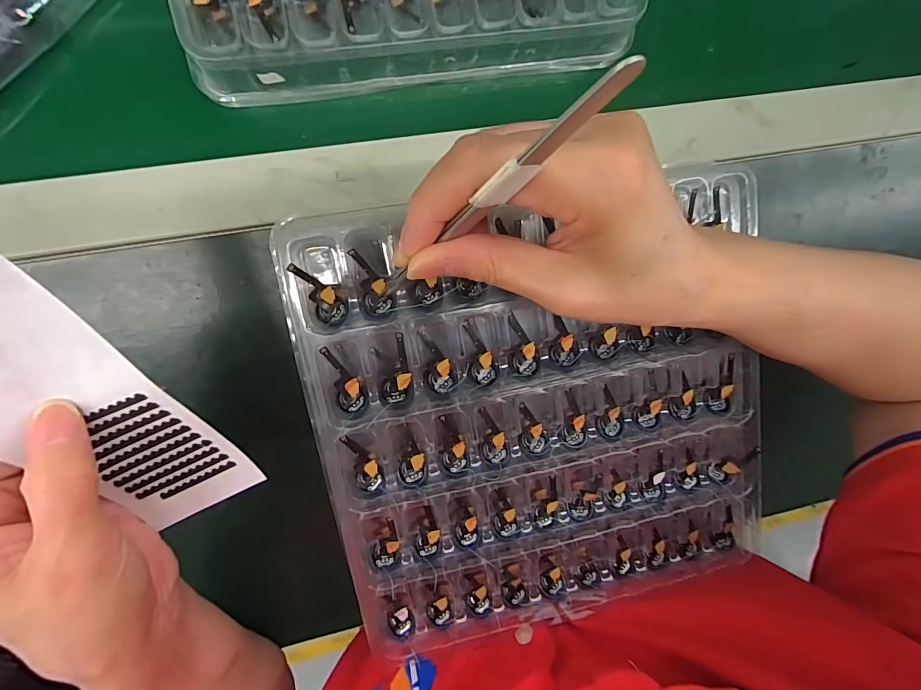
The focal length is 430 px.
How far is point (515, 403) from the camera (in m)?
0.231
